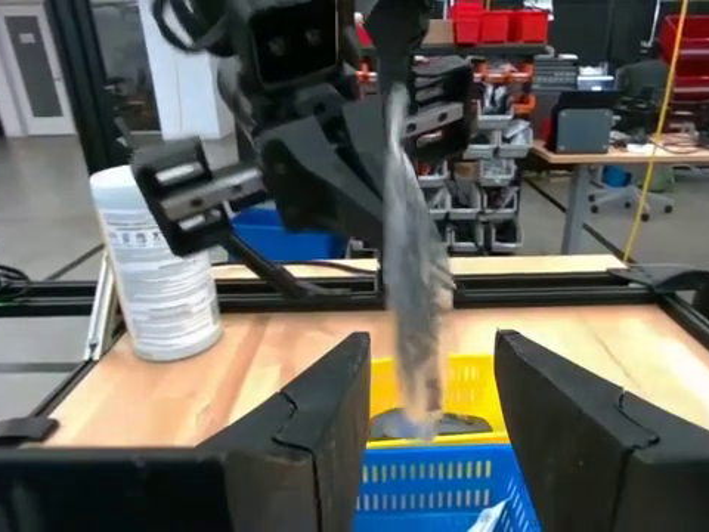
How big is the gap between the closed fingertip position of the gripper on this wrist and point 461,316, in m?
0.544

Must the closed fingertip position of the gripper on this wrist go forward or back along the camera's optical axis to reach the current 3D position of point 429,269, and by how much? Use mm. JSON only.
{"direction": "forward", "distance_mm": 48}

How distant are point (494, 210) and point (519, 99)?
0.512m

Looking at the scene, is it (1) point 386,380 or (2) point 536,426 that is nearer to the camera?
(2) point 536,426

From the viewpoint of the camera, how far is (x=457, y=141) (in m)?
0.287

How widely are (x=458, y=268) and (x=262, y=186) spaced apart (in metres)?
0.561

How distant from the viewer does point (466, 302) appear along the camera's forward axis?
2.150 feet

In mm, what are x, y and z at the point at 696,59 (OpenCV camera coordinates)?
(2979, -1799, 3945)

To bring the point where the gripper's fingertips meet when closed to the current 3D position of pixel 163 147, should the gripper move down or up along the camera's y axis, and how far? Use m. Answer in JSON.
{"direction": "up", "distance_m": 0.074}

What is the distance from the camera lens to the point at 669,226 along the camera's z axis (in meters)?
3.293

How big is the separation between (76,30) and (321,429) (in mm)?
630

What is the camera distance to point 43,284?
73.4 centimetres

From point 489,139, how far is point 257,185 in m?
2.038

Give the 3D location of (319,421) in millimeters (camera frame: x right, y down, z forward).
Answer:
(-5, 21, 65)

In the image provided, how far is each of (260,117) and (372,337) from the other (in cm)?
40.2

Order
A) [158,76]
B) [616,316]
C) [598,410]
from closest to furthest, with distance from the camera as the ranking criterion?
[598,410] → [616,316] → [158,76]

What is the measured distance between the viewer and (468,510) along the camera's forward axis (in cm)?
35.5

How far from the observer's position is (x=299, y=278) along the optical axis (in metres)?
0.700

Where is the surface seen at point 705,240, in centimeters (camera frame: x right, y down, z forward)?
(235.0, -17.4, 303.1)

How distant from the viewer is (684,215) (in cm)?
351.3

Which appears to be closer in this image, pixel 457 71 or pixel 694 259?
pixel 457 71

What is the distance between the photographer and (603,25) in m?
4.163

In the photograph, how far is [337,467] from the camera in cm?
7.0

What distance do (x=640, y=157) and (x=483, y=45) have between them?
0.824 m

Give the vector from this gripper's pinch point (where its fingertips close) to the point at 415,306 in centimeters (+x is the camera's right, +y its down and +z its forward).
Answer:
(0.3, -0.6, 4.9)

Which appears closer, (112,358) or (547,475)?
(547,475)

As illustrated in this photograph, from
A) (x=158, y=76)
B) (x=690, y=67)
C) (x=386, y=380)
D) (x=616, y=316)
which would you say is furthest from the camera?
(x=158, y=76)
